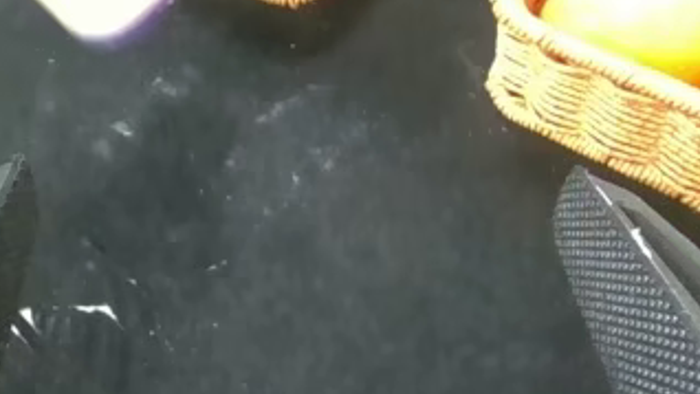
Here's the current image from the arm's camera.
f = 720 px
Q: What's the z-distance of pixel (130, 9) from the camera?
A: about 28.6cm
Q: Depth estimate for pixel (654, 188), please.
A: about 32.7cm
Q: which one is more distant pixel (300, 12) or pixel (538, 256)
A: pixel (300, 12)
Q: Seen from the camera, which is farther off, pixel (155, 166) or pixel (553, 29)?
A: pixel (155, 166)
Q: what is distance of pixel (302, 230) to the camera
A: about 34.2cm
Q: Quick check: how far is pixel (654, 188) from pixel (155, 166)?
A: about 23.7cm
